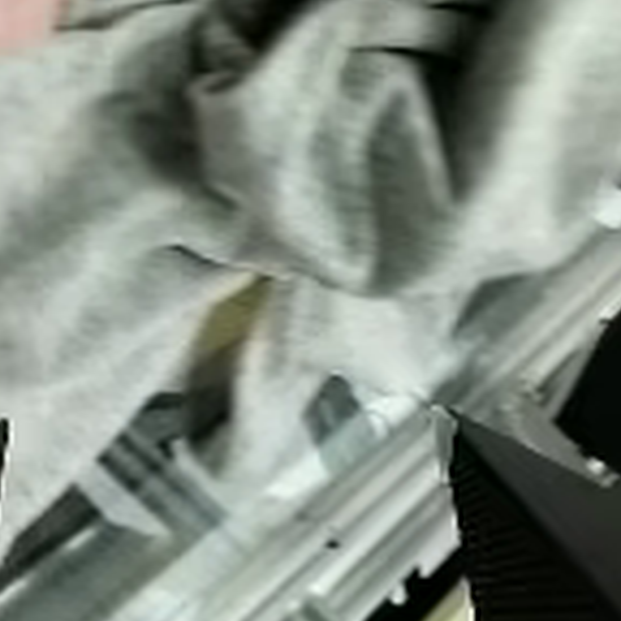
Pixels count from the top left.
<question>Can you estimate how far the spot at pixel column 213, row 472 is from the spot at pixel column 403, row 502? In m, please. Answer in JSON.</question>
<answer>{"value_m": 0.160}</answer>
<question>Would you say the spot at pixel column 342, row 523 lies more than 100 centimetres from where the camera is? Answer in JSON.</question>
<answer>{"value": false}</answer>
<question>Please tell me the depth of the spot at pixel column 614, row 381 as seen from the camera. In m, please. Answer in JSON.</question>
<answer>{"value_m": 0.688}</answer>
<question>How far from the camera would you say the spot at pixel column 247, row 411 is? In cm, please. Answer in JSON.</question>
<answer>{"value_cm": 37.7}</answer>
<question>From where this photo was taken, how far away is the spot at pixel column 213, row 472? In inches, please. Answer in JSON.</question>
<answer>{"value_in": 15.1}</answer>
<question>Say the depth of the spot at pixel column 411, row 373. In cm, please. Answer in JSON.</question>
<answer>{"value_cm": 45.9}</answer>
